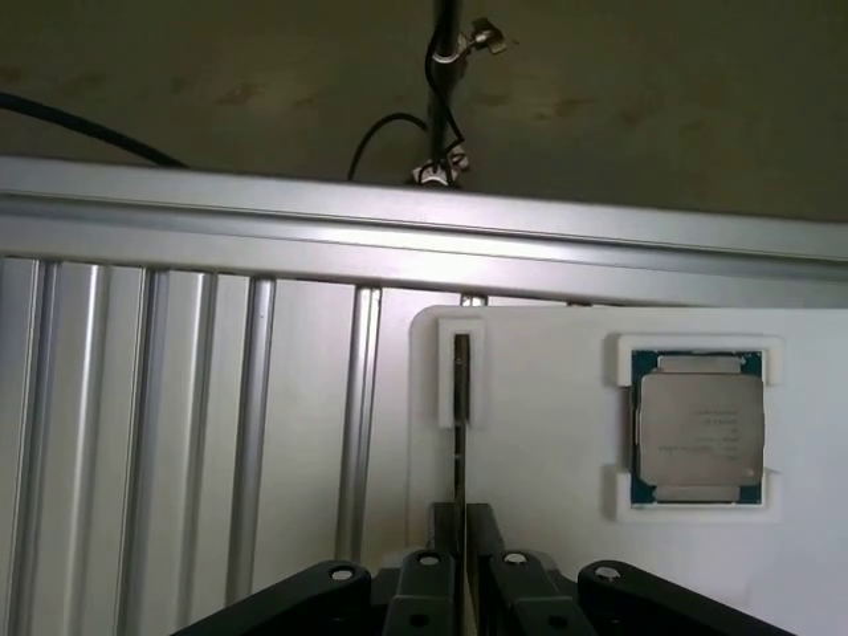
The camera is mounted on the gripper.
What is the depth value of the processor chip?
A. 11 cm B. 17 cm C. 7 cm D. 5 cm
B.
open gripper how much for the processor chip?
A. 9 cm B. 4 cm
B.
